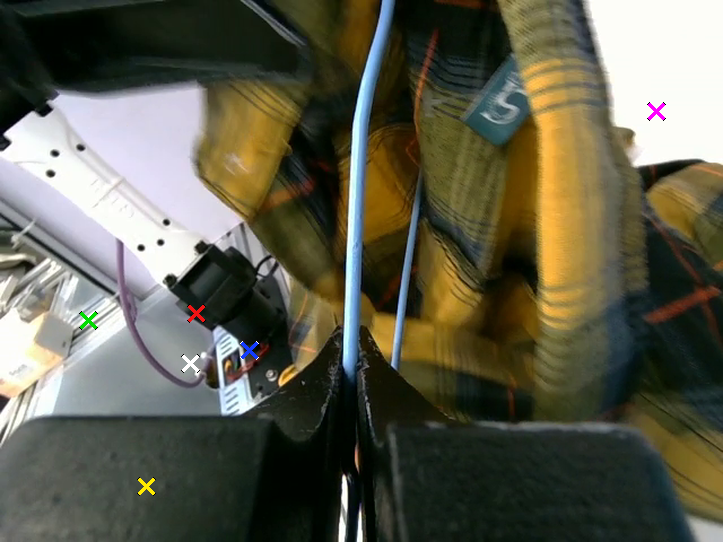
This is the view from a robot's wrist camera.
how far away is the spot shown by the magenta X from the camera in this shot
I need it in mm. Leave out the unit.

473

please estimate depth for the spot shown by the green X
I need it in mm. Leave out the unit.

885

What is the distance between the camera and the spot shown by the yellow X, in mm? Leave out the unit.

31

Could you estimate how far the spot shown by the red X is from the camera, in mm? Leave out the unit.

481

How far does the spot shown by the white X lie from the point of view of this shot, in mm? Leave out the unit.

623

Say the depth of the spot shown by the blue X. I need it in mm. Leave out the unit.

561

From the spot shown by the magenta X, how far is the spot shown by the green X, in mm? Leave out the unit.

1000

